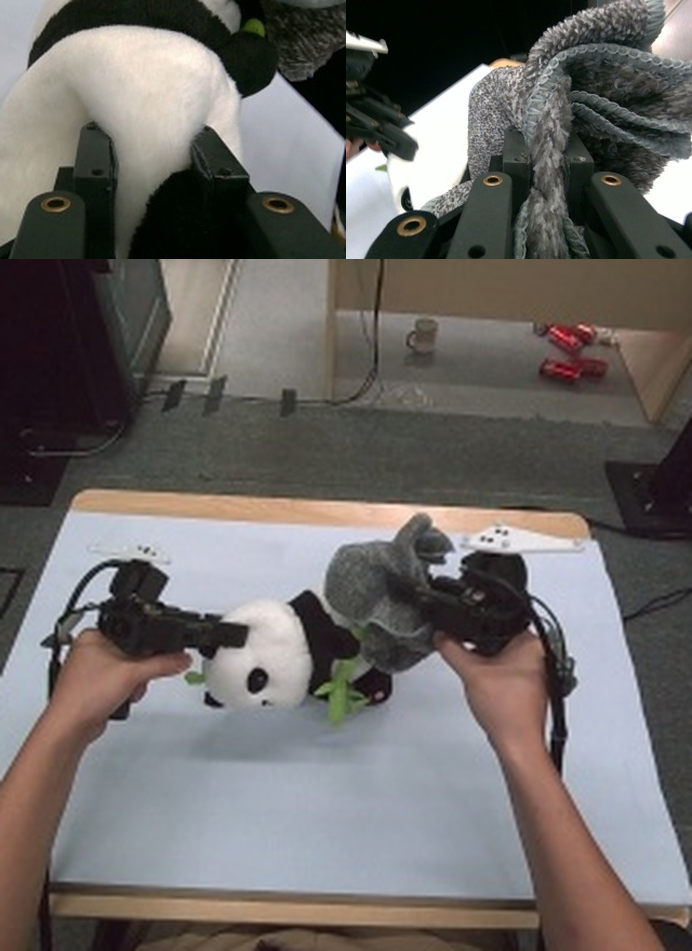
Question: What distance separates the spot at pixel <293, 242> from the camera? Measure in cm. Just the number.
Answer: 6.5

Question: What depth does the camera see the spot at pixel <36, 106> at? Measure in cm. Just the number.
Answer: 11.1

Question: So how far away from us is the panda plush at <136, 73> in this picture? Measure in cm. Just the number.
Answer: 9.7

Question: Does the camera see the spot at pixel <105, 62> at a greater distance than the spot at pixel <328, 190>?
Answer: nope

Question: What depth does the camera see the spot at pixel <116, 78> at? Measure in cm. Just the number.
Answer: 9.7

Question: If you stretched a string from the panda plush at <136, 73> straight to the spot at pixel <105, 62>, how long would it be? Measure in cm. Just the number.
Answer: 1.0

Question: Please tell me the depth of the spot at pixel <127, 4> as seen from the camera. Measure in cm. Just the number.
Answer: 12.7

Question: What's the z-distance of the spot at pixel <190, 203> from the camera? Measure in cm. Just the number.
Answer: 8.5

